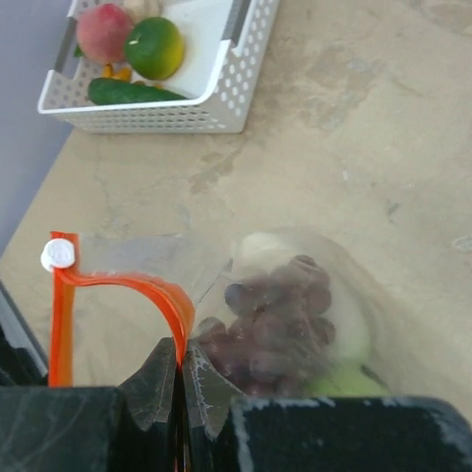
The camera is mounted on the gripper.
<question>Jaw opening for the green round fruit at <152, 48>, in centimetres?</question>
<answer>A grasp on the green round fruit at <152, 48> requires a jaw opening of about 7.1 centimetres.</answer>
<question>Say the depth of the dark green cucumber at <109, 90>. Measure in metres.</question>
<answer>The depth of the dark green cucumber at <109, 90> is 0.520 metres.</answer>
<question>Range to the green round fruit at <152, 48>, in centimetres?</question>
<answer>From where the picture was taken, the green round fruit at <152, 48> is about 50.8 centimetres away.</answer>
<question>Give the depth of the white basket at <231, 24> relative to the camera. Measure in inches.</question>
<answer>Seen from the camera, the white basket at <231, 24> lies at a depth of 15.8 inches.</answer>
